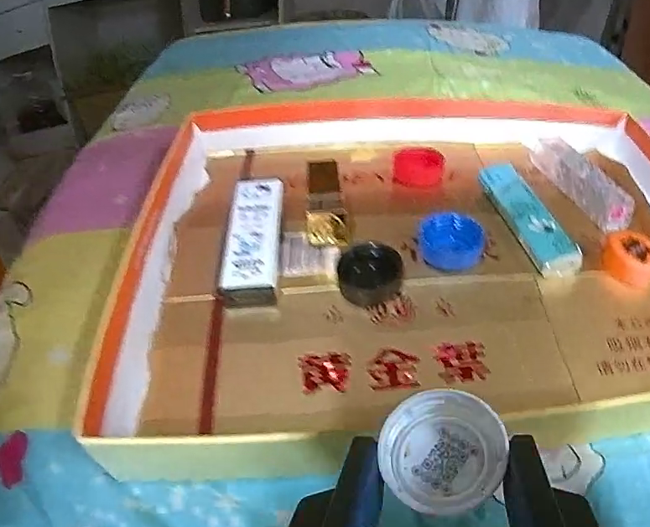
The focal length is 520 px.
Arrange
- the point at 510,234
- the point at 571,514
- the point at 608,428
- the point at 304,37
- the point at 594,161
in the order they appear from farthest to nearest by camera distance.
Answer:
the point at 304,37 > the point at 594,161 > the point at 510,234 > the point at 608,428 > the point at 571,514

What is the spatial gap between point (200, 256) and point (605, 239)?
0.706 ft

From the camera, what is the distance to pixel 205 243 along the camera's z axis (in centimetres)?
26.5

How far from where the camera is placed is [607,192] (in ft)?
0.82

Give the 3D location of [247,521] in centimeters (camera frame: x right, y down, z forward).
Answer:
(-3.0, 8.6, 15.9)

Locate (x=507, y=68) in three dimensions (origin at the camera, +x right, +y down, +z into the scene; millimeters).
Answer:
(167, -195, 454)

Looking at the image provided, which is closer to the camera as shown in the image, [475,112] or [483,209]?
[483,209]

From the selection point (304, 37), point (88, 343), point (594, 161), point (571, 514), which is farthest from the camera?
point (304, 37)

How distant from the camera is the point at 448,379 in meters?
0.20

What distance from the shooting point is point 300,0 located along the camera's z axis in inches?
72.79

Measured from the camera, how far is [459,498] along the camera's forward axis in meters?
0.11

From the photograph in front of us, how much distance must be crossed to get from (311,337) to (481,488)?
117 mm

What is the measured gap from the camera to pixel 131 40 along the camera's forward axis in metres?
1.78

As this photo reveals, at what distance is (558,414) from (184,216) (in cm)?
22.0

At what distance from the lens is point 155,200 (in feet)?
0.83

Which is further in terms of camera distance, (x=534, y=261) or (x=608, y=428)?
(x=534, y=261)

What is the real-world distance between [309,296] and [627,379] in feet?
0.48

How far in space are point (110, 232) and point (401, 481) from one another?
23.6 centimetres

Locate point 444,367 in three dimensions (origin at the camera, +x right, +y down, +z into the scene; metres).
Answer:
(0.048, 0.042, 0.199)

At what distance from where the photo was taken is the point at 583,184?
26.4cm

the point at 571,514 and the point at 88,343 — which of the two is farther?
the point at 88,343

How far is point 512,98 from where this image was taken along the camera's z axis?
0.39m

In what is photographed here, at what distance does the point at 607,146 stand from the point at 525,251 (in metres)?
0.14
